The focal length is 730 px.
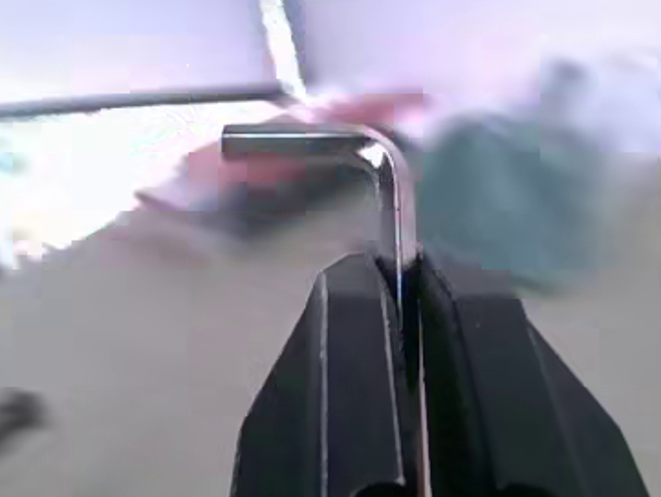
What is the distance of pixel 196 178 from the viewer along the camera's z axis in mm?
706

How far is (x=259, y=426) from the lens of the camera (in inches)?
2.66

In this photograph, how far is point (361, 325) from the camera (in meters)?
0.076

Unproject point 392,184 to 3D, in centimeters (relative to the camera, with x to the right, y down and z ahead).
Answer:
(0.9, -0.9, 10.2)

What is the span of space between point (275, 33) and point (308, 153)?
39.75 inches

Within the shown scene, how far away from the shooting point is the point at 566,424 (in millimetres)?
67

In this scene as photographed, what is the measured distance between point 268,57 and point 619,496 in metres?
1.096

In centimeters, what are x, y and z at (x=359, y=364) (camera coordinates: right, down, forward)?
(0.3, 1.1, 7.1)

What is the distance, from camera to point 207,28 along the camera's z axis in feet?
3.730

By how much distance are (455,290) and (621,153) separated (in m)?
0.520

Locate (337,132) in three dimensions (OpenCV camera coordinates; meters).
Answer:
(0.001, -0.017, 0.108)

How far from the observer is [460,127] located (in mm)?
591

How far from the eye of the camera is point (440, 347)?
0.077 m

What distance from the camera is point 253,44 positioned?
1113 mm

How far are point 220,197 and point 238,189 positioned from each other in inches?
0.75

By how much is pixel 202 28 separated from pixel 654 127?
0.767 m

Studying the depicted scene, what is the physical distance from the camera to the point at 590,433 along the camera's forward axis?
0.220 feet
